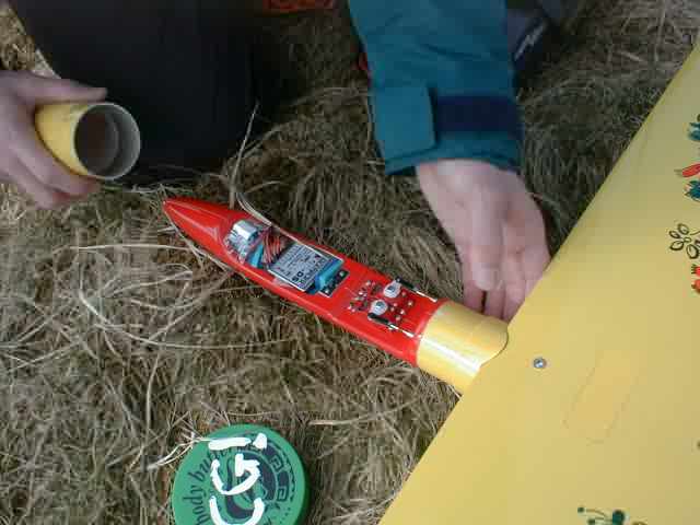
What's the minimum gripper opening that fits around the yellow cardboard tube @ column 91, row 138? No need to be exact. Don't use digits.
five centimetres

